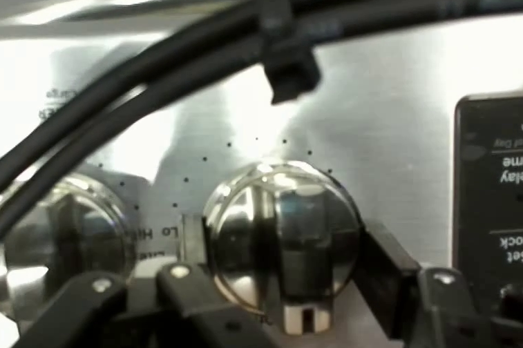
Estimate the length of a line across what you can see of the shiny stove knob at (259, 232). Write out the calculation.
True span ≈ 4.9 cm
Edges: (204, 209), (352, 272)
Apparent span = sqrt((352 - 204)^2 + (272 - 209)^2) = 161 px
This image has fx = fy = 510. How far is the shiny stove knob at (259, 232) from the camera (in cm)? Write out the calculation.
Depth = focal length * true span / apparent span = 510 * 4.9 / 161 = 15.5 cm
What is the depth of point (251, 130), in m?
0.169
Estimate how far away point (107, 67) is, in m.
0.163
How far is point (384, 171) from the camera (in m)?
0.173
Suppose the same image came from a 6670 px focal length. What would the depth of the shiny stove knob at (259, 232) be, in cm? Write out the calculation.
Depth = focal length * true span / apparent span = 6670 * 4.9 / 161 = 203.0 cm
